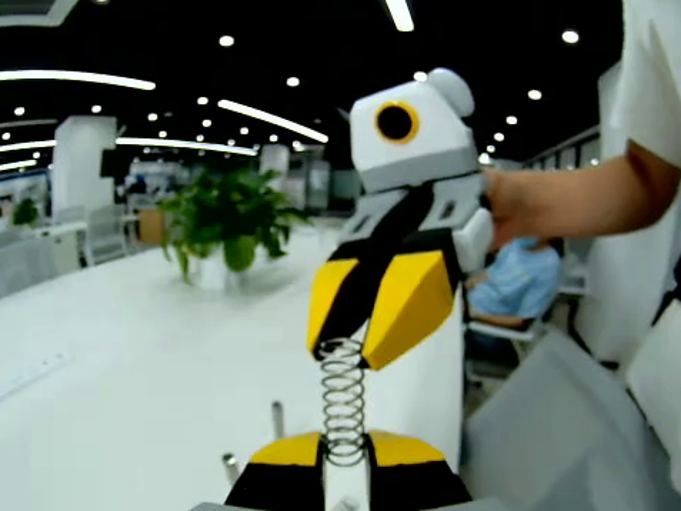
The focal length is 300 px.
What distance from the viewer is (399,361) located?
44.6 centimetres

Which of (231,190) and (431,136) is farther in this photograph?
(231,190)

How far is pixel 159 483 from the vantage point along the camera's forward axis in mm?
182

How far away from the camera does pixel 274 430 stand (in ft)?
0.836

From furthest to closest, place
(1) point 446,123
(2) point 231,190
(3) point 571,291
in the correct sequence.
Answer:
1. (3) point 571,291
2. (2) point 231,190
3. (1) point 446,123

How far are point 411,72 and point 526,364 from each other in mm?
4384

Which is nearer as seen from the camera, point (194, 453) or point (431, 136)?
point (431, 136)

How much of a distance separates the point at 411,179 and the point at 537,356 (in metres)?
0.236

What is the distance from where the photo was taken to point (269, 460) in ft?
0.236

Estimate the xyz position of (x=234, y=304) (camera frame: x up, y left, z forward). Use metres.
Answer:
(-0.103, 0.228, 0.621)

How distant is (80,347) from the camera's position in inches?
14.37

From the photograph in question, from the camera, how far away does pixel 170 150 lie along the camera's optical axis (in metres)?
5.055

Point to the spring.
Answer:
(343, 391)

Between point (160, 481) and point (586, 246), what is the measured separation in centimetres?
258.2

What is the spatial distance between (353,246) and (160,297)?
0.654 meters

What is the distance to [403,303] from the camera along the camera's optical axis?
0.097 m

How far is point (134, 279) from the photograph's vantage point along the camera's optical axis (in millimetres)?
737

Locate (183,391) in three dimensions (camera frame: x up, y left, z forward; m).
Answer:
(-0.170, 0.204, 0.323)
